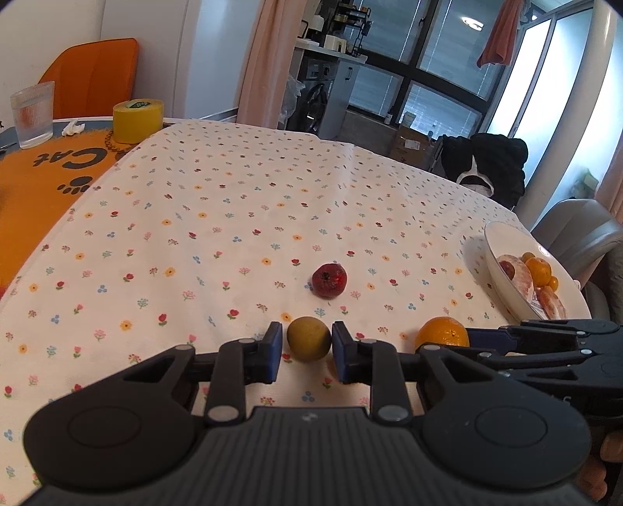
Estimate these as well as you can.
**Using the camera axes x right, y down, z forward, what are the x, y, z coordinates of the yellow tape roll in mm?**
(-235, -192, 315)

